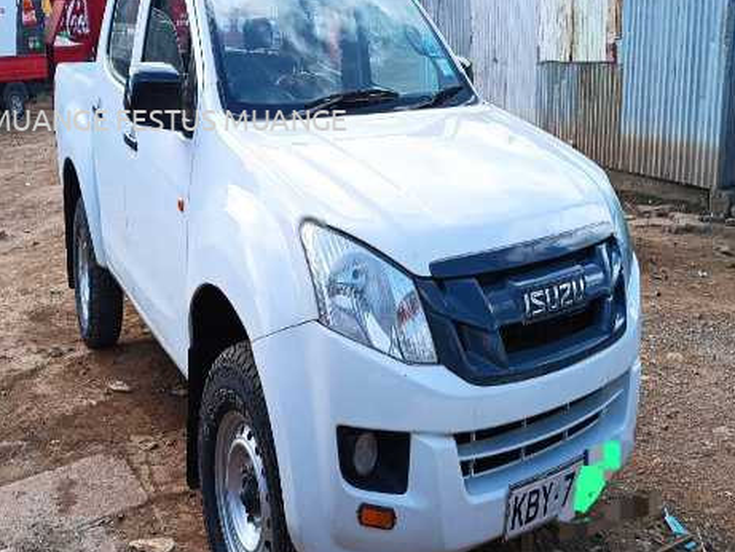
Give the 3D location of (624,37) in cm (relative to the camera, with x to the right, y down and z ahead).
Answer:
(281, -261, 989)

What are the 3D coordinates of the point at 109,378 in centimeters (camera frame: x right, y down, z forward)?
(-147, 59, 505)

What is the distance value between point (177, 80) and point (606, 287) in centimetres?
165

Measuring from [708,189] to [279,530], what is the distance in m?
7.76

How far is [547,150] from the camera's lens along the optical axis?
3196mm

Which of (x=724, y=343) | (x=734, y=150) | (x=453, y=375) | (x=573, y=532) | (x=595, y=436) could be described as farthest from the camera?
(x=734, y=150)

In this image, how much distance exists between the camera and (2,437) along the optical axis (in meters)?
4.37

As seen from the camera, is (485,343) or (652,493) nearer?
(485,343)

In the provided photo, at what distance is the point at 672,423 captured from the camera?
172 inches

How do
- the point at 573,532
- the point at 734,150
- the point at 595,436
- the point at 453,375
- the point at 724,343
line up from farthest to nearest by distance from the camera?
the point at 734,150
the point at 724,343
the point at 573,532
the point at 595,436
the point at 453,375

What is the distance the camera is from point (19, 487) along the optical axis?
12.7 ft

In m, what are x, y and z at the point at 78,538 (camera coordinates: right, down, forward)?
(-1.13, 1.03, 3.47)

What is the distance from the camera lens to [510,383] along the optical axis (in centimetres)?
243

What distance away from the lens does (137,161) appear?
153 inches

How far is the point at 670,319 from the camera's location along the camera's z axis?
19.2 feet

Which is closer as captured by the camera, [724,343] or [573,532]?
[573,532]

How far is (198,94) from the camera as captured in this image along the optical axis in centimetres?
329

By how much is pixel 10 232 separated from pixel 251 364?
23.0 feet

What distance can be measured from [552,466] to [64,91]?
4087 millimetres

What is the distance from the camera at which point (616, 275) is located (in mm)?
2830

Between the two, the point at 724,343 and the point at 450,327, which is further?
the point at 724,343

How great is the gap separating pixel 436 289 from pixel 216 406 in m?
0.90

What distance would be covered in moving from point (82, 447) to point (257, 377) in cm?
200
